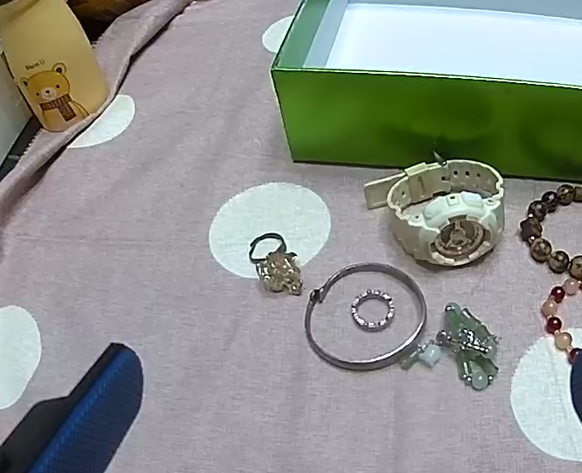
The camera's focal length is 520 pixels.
If I'm looking through this camera, how far away is point (326, 114)? Approximately 29.4cm
How far is point (369, 459) to point (328, 145)? Approximately 18.4cm
How much deeper does point (87, 158) sit in the image than point (363, 393)? Approximately 13.3cm
what depth is point (182, 286) at Approximately 29.3cm
Of point (369, 459) and point (580, 75), which lies nearer to the camera? Point (369, 459)
How far is point (328, 145) from where the picture was taken? Approximately 31.5cm
Roughly how far is point (182, 286) from point (87, 158) in the actual scene? Approximately 14.9cm
